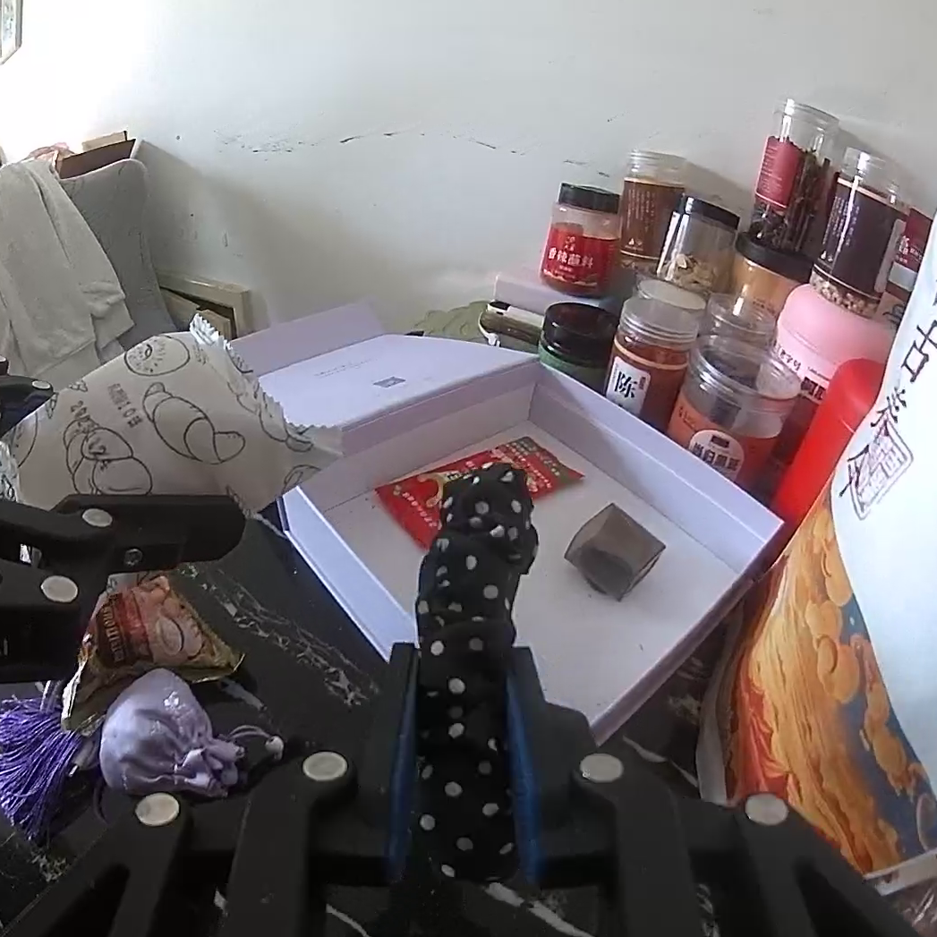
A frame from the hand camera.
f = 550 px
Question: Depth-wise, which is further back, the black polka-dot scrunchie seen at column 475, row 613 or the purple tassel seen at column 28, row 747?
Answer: The purple tassel is further away.

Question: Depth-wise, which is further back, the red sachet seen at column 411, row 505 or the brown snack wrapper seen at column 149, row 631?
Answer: The red sachet is further away.

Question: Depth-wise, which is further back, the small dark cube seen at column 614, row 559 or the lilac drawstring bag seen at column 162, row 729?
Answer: The small dark cube is further away.

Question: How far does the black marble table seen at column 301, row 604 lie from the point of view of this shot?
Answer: Around 30.9 centimetres.

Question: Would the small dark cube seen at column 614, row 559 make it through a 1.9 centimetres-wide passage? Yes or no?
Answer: no

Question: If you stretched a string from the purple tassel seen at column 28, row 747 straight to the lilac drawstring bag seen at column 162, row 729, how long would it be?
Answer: 10.4 centimetres or so.

